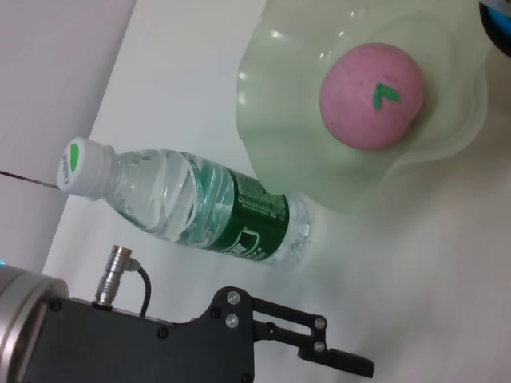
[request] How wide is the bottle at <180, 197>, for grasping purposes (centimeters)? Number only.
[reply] 5.7
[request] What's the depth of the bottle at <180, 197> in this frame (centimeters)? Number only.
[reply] 29.2
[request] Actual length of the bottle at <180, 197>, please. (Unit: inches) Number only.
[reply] 7.1
